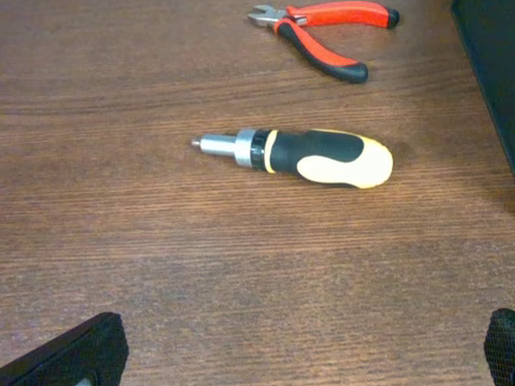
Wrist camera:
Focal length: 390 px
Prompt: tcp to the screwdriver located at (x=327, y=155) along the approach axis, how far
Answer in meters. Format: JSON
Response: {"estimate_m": 0.116}

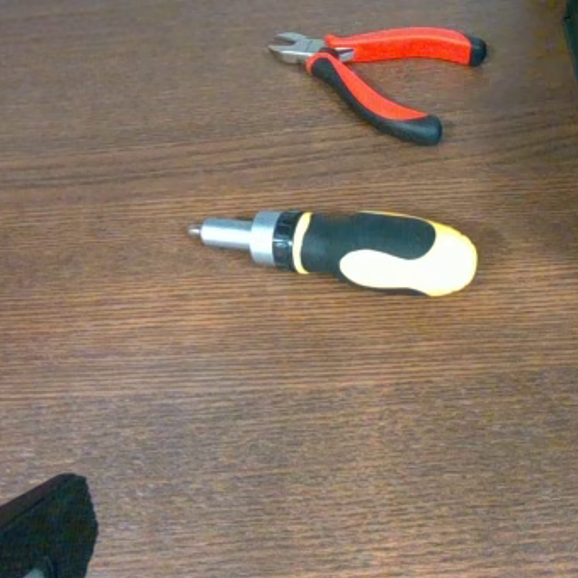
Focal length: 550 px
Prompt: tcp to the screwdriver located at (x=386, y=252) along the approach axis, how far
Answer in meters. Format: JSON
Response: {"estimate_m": 0.115}

